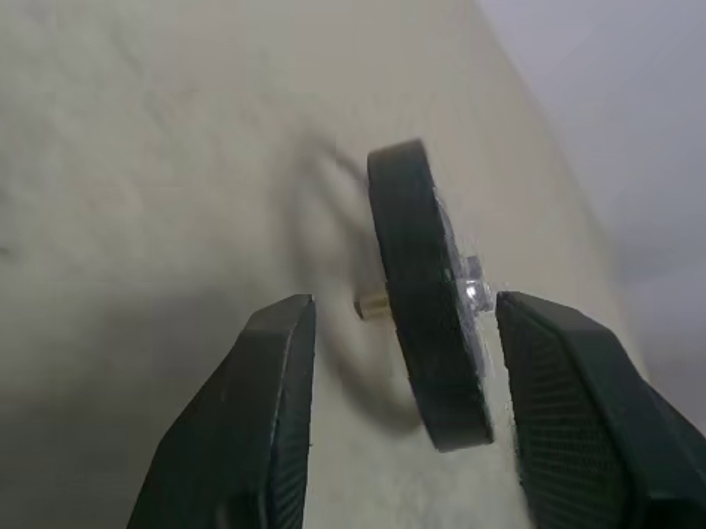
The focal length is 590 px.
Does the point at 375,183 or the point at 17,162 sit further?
the point at 375,183

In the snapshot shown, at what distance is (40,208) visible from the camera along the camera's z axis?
0.093 m

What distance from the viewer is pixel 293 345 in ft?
0.276

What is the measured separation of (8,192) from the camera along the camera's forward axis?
89 millimetres

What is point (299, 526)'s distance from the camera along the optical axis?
8.3 centimetres

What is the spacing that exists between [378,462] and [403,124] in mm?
170

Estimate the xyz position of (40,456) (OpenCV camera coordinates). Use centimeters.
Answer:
(-4.3, 2.6, 7.8)

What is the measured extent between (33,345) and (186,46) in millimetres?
90

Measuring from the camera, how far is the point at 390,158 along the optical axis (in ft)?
0.485

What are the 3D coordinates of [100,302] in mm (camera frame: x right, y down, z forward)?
(-42, 6, 95)

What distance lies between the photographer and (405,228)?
13.0 cm

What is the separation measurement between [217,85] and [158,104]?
0.028 meters

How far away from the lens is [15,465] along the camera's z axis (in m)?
0.075

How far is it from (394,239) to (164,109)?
0.194 ft

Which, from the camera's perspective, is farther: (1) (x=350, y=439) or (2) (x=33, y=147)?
(1) (x=350, y=439)

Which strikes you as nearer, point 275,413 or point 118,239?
point 275,413

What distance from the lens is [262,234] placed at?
0.145m

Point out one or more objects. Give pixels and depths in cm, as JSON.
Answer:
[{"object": "rotor", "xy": [427, 297], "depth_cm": 12.6}]
